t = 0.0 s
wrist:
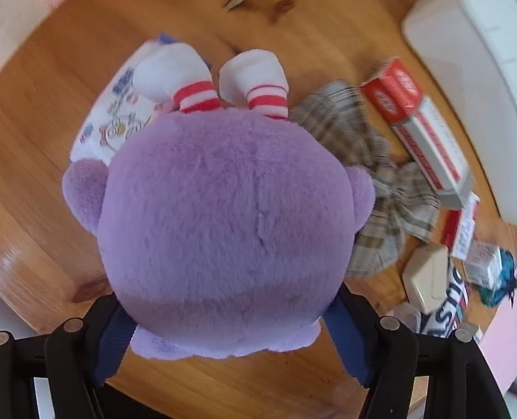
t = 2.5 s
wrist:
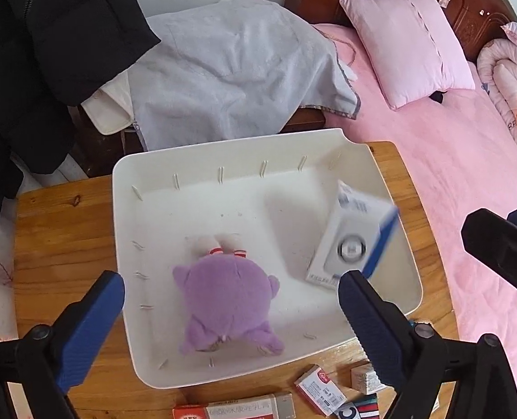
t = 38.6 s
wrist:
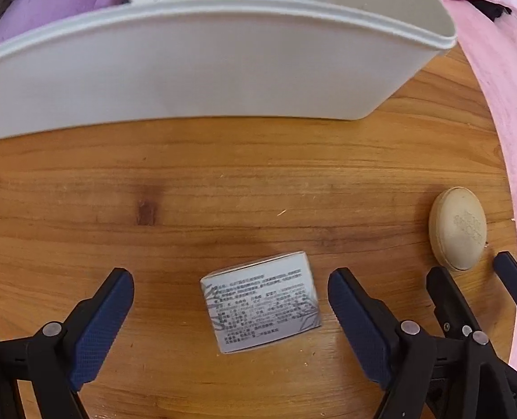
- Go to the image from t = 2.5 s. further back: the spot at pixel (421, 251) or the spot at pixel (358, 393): The spot at pixel (421, 251).
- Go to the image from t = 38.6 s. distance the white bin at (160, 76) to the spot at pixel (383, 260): 5.5 inches.
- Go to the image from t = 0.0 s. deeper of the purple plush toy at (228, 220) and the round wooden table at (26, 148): The round wooden table.
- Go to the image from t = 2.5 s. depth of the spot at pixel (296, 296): 13.6 inches.
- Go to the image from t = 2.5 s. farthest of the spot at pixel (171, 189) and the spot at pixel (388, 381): The spot at pixel (171, 189).
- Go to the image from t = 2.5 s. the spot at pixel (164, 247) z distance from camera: 13.1 inches.
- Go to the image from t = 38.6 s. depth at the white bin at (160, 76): 3.8 inches.
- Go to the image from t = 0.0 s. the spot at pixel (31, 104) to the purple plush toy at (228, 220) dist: 8.7 inches.
